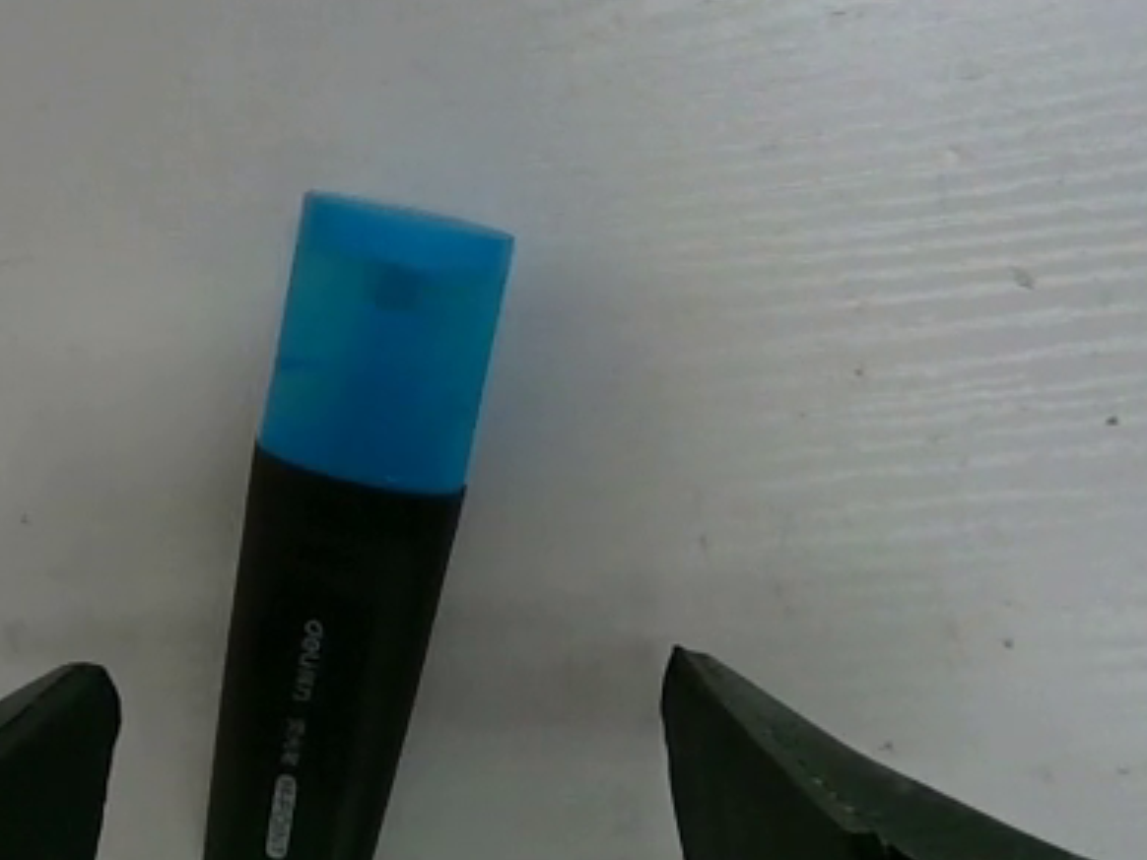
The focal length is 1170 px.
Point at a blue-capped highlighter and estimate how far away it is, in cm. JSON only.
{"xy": [394, 302], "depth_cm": 13.6}
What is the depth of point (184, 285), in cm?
15.5
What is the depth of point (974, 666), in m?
0.155
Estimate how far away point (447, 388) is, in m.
0.141
